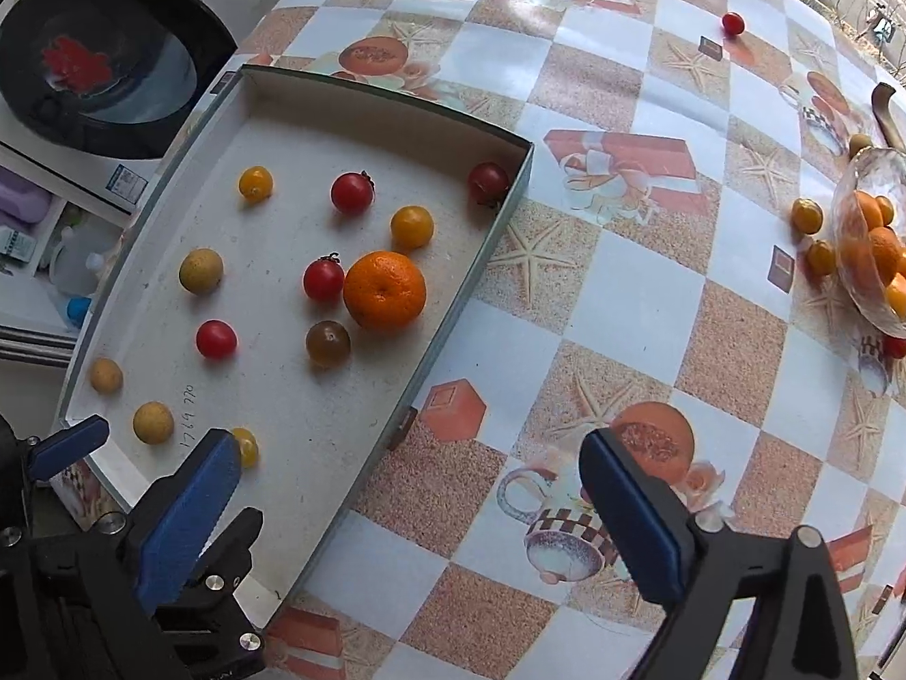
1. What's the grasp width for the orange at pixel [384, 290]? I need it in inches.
Roughly 1.5 in.
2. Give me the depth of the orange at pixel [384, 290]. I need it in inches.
About 7.2 in.
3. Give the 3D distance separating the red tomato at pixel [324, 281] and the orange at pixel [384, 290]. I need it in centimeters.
That's roughly 4.2 cm.
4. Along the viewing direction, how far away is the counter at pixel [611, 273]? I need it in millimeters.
The camera is 201 mm from the counter at pixel [611, 273].
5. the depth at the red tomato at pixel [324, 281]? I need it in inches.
Around 8.3 in.
